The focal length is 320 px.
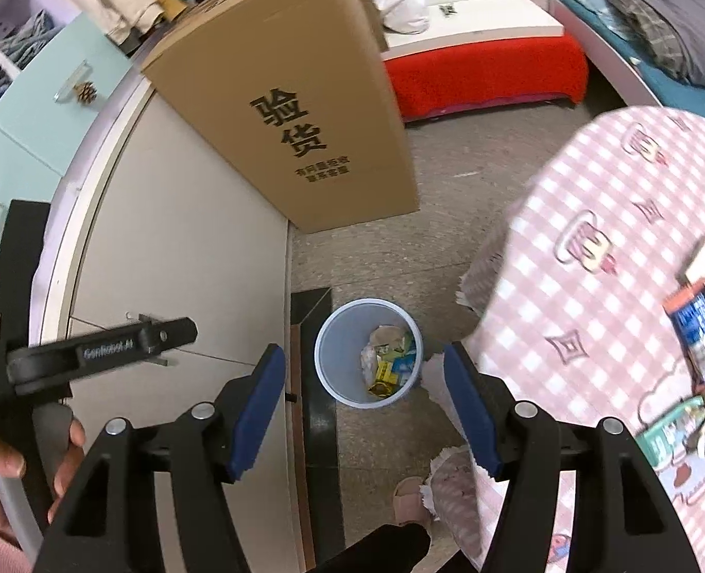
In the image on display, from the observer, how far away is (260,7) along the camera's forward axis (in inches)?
14.22

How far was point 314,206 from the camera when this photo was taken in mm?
986

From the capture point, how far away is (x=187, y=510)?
0.045 m

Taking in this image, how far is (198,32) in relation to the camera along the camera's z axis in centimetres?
38.0

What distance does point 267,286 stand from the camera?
3.042 ft

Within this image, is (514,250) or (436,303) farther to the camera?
(436,303)

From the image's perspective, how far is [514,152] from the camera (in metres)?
0.959

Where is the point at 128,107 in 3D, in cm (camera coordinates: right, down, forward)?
(-51.8, -39.2, 50.1)

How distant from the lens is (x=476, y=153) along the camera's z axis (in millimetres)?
1011

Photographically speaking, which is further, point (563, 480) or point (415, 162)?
point (415, 162)

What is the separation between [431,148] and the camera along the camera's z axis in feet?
3.550

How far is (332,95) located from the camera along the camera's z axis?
0.586m

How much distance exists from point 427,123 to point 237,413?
4.233ft

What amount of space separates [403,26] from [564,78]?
24.29 inches

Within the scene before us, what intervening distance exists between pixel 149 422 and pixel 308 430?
0.569 m

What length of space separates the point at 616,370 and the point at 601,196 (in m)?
0.137

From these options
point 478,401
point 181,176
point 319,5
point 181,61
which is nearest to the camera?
point 478,401

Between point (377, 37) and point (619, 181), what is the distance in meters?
0.908

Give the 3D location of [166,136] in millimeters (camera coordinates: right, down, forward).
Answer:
(-418, -323, 560)

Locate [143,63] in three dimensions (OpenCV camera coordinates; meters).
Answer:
(-0.442, -0.448, 0.426)

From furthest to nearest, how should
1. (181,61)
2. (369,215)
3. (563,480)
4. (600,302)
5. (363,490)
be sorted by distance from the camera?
(369,215) → (363,490) → (181,61) → (600,302) → (563,480)

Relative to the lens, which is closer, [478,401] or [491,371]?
[478,401]

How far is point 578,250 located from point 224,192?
0.795m
